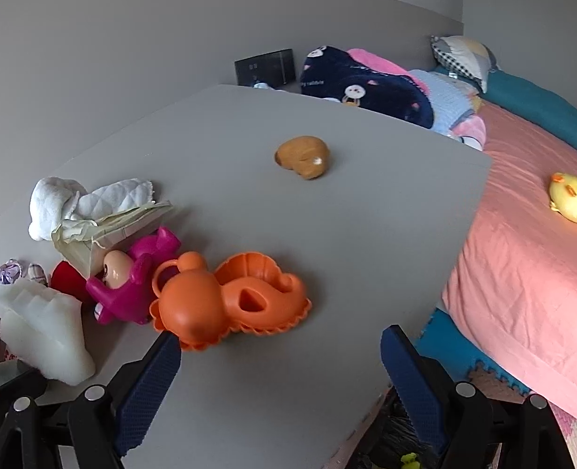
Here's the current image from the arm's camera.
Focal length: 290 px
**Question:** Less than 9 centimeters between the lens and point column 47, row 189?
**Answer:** no

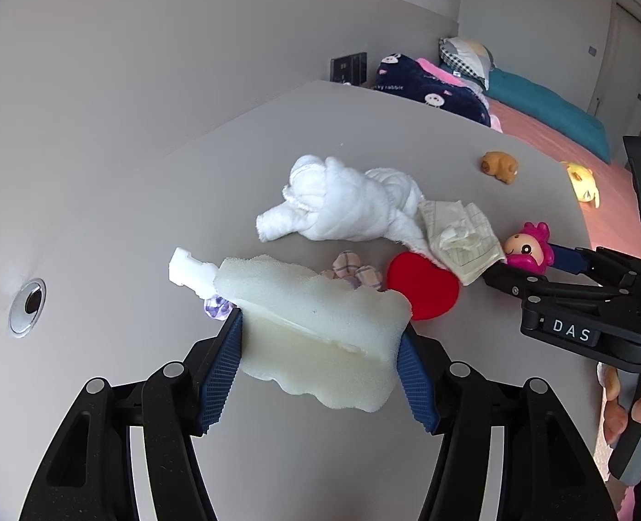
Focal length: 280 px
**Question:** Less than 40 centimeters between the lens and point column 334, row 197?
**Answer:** yes

